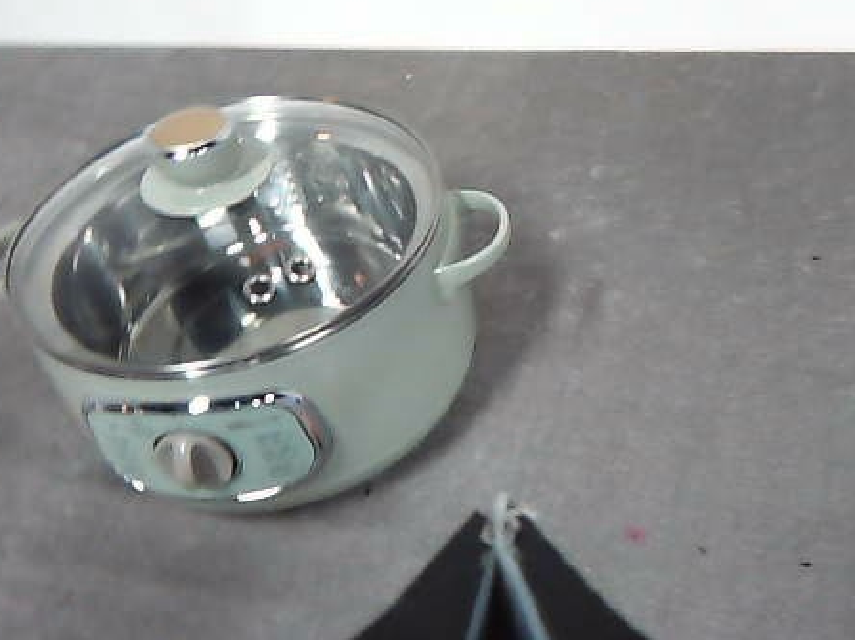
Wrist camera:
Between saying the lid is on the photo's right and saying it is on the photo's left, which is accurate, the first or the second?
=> the second
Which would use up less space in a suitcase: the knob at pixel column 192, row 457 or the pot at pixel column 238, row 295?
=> the knob
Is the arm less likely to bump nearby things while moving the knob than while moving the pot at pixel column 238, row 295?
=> yes
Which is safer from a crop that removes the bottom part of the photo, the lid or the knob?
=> the lid
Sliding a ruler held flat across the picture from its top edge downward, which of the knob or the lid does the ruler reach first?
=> the lid
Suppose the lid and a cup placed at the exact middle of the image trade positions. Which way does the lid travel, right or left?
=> right
